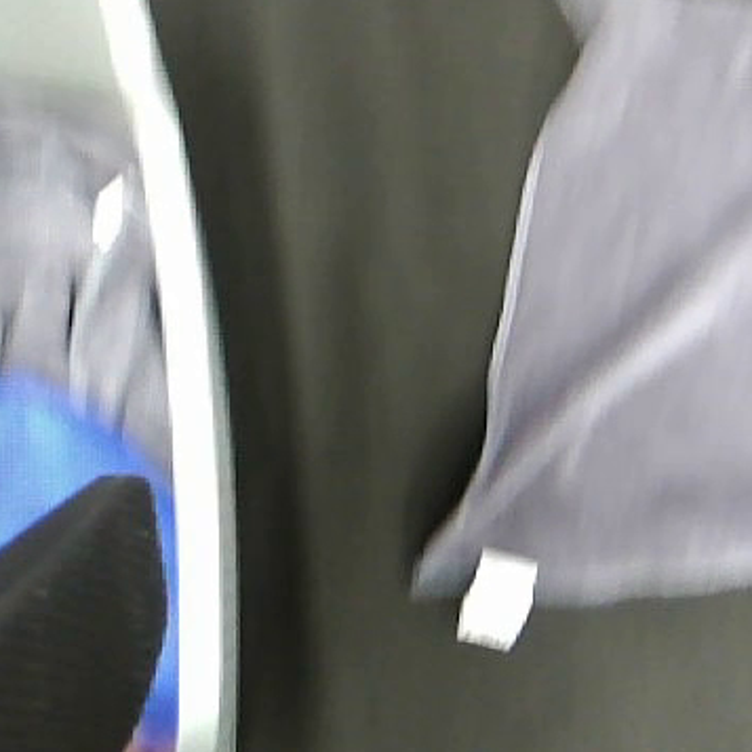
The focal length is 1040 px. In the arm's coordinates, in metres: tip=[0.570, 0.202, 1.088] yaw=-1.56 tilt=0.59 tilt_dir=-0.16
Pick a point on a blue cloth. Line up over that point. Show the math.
Blue cloth: at (15, 447)
Spot straight below the gripper: (384, 505)
Error right in the image ≈ -0.141 m
Error up in the image ≈ 0.022 m
Image right, in the arm's axes = (cos(yaw), sin(yaw)) = (cos(-1.56), sin(-1.56)) = (0.011, -1.000)
Image up, in the arm's axes = (-sin(yaw), cos(yaw)) = (1.000, 0.011)
Move = error right × image right + error up × image up = -0.141 × (0.011, -1.000) + 0.022 × (1.000, 0.011) = (0.020, 0.141) m
Target = tip + move = (0.570, 0.202) + (0.020, 0.141) = (0.590, 0.343) m
Distance to move = √(0.020² + 0.141²) = 0.142 m
Lined up before moving (within 0.02 m)? 0.142 ≥ 0.02, so no
